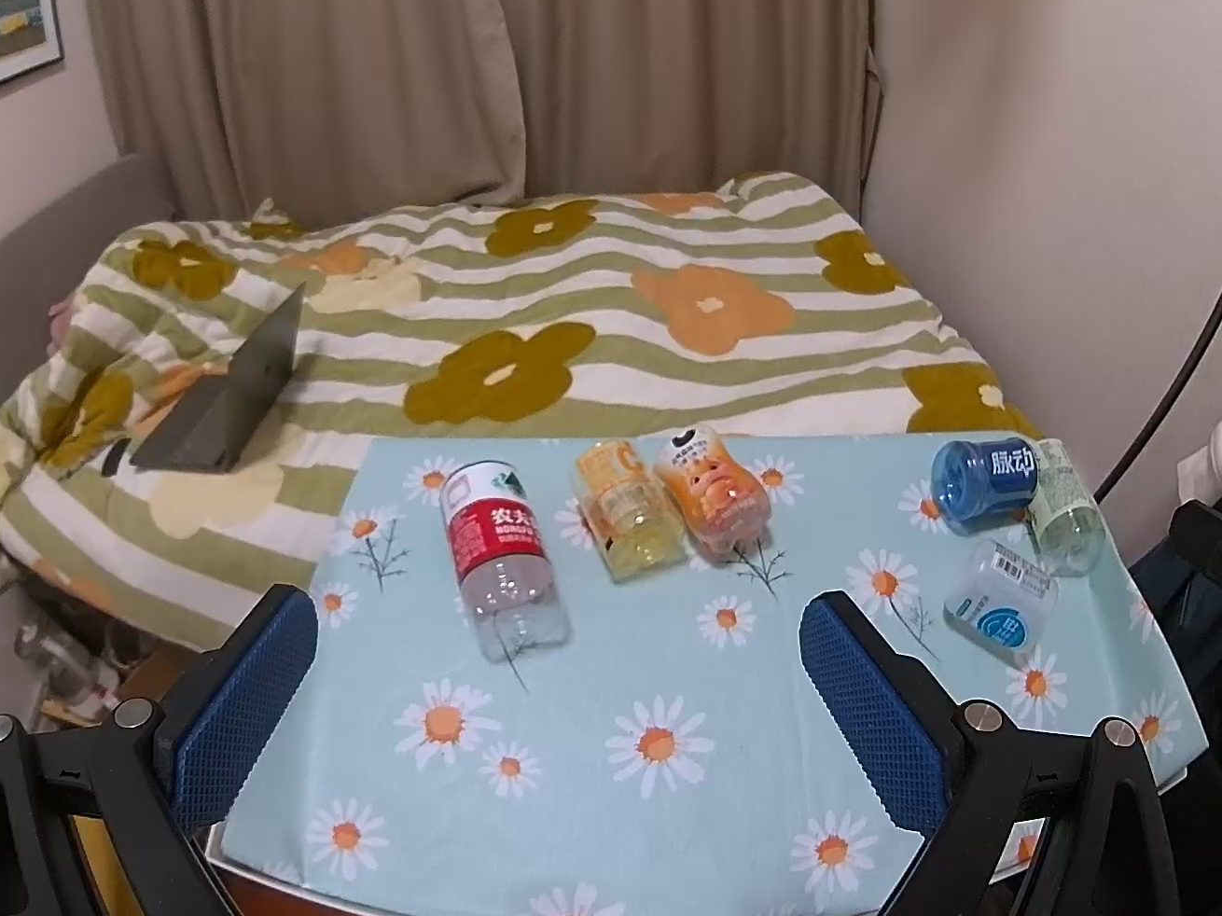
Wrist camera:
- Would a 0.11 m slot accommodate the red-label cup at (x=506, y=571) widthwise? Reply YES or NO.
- YES.
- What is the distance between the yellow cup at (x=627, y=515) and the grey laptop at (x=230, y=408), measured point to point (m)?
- 0.628 m.
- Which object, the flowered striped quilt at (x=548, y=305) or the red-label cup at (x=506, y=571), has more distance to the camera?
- The flowered striped quilt.
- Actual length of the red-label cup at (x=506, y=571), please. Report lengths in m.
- 0.137 m.
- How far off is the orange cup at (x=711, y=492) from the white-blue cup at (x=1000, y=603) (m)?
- 0.228 m.
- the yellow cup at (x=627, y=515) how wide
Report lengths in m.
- 0.058 m.
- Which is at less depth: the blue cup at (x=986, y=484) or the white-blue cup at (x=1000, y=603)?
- The white-blue cup.
